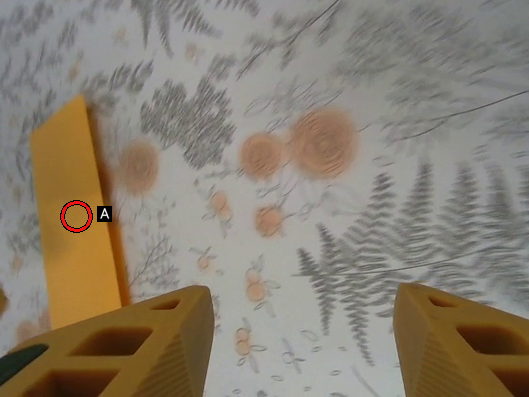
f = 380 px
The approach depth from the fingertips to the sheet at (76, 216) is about 18.1 centimeters.
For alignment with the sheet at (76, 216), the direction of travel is left.
